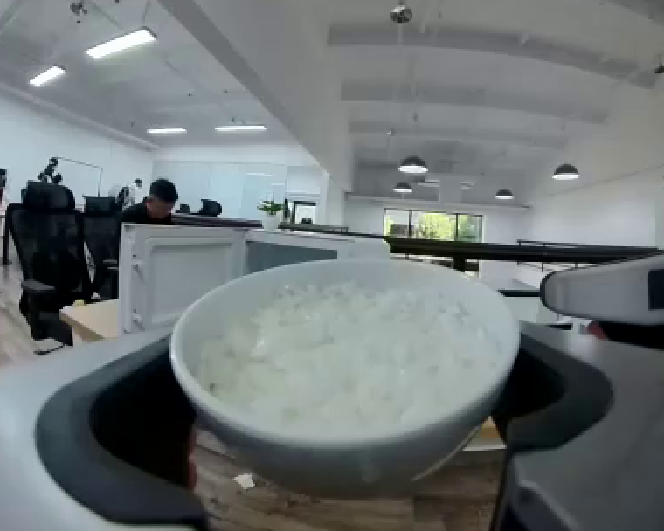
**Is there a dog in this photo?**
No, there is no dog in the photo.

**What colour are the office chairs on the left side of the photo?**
The office chairs on the left are black.

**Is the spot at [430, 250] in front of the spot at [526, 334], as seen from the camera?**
No

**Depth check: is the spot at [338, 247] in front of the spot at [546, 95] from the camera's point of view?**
Yes

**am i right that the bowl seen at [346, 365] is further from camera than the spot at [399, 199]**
No

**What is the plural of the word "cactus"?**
The plural of "cactus" is "cacti" or "cactuses".

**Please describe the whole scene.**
A gripper is holding a white bowl of what looks like cooked white rice in a bright, open office. Behind it are an open white door or panel, black office chairs, a person with dark hair looking down, and a potted plant. Lights hang from the high white ceiling, and there is a window in the far wall.

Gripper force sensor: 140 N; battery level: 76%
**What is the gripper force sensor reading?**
140 N

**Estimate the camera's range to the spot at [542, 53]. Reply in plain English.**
The distance between the lens and the spot at [542, 53] is 87.1 in.

